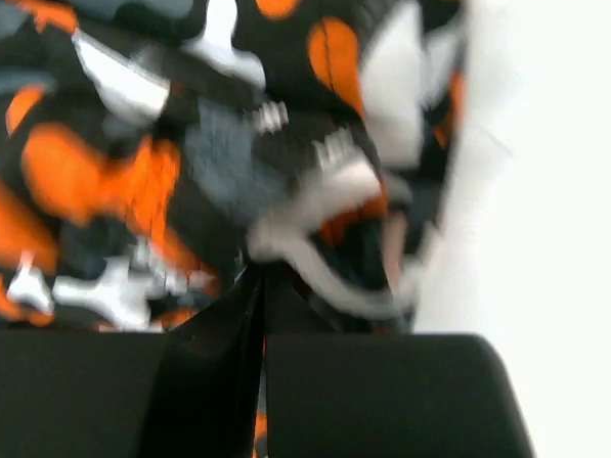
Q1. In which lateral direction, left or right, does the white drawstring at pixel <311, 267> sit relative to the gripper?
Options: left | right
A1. right

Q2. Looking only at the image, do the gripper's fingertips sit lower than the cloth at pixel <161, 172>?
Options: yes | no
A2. yes

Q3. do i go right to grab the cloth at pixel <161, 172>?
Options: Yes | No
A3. No

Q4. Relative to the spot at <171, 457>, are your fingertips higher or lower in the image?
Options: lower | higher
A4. higher

